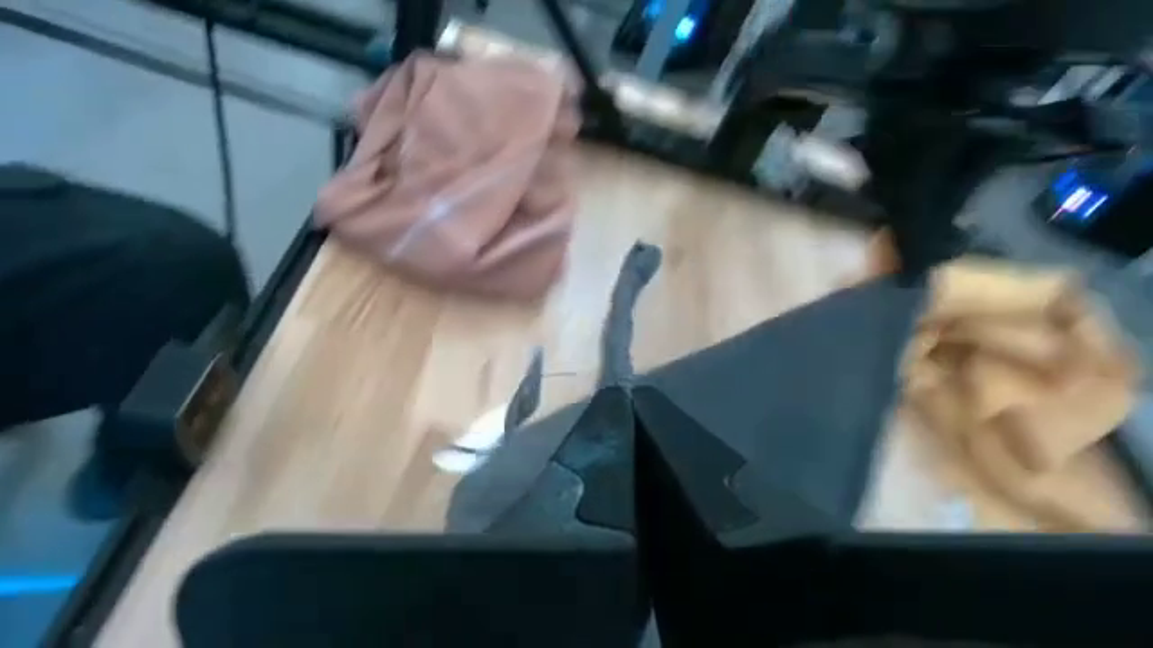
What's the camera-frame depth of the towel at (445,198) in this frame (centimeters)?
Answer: About 43.3 centimeters
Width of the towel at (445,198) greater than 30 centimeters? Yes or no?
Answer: No
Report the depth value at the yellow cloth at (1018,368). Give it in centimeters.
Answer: About 49.2 centimeters
